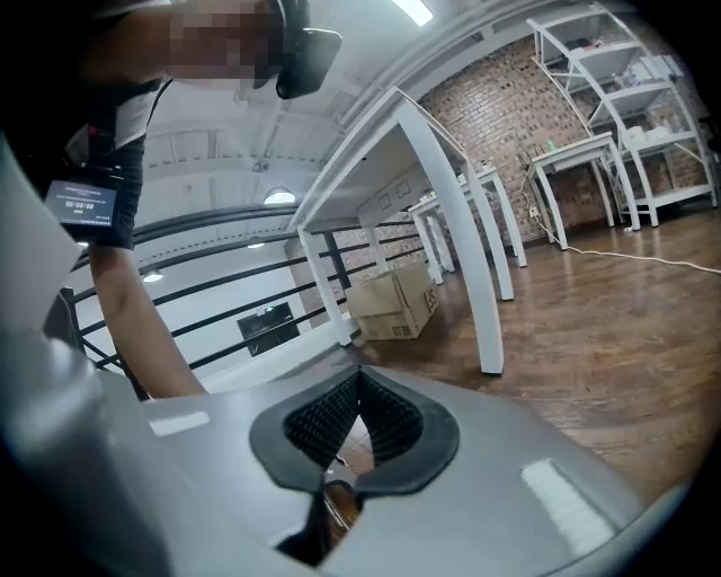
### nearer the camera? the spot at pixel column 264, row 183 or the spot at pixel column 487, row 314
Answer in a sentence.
The spot at pixel column 487, row 314 is closest.

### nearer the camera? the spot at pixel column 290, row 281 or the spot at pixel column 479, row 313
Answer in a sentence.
The spot at pixel column 479, row 313 is closest.

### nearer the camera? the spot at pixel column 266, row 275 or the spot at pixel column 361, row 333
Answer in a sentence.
The spot at pixel column 361, row 333 is closest.

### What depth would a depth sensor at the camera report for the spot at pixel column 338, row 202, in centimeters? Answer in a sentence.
It's about 75.7 cm away.

